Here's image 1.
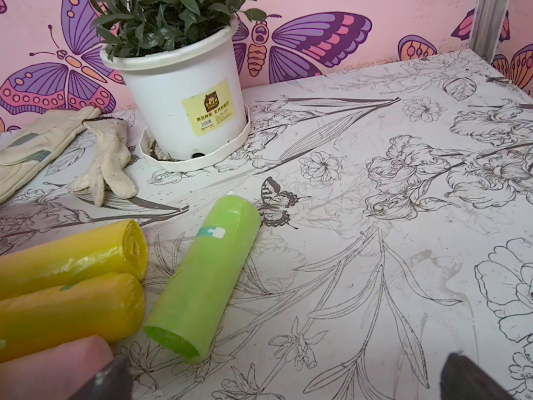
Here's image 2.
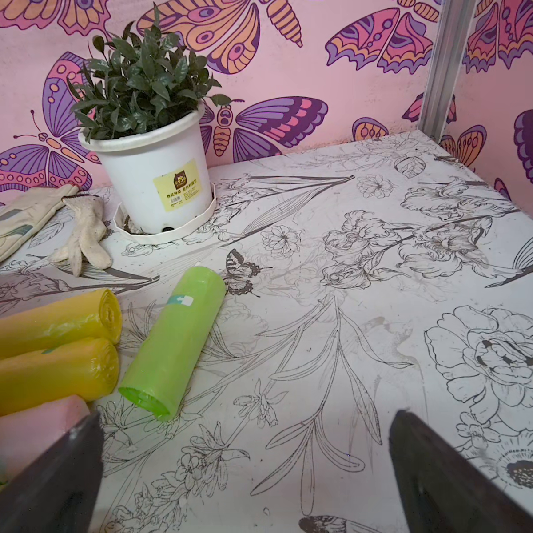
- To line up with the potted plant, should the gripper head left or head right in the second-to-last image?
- left
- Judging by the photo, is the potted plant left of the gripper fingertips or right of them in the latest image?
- left
